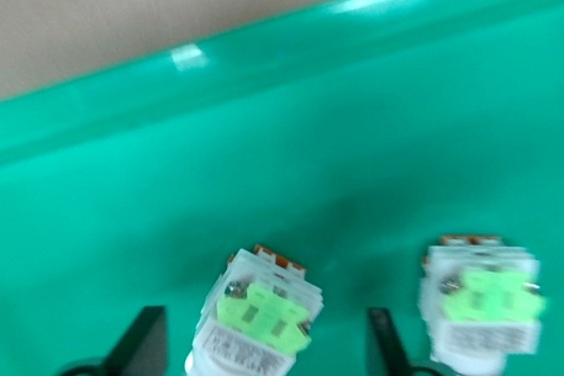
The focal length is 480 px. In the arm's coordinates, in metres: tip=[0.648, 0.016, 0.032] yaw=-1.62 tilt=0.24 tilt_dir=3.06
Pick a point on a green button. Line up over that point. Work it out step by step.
Green button: pixel (254, 323)
Where the gripper would land: (266, 328)
Error right in the picture ≈ -0.004 m
Error up in the picture ≈ 0.003 m
Picture right, in the arm's axes = (cos(yaw), sin(yaw)) = (cos(-1.62), sin(-1.62)) = (-0.049, -0.999)
Picture up, in the arm's axes = (-sin(yaw), cos(yaw)) = (0.999, -0.049)
Move = error right × picture right + error up × picture up = -0.004 × (-0.049, -0.999) + 0.003 × (0.999, -0.049) = (0.003, 0.004) m
Goal = tip + move = (0.648, 0.016) + (0.003, 0.004) = (0.651, 0.020) m
Distance to move = √(0.003² + 0.004²) = 0.005 m
Already lined up (within 0.02 m)? 0.005 < 0.02, so yes
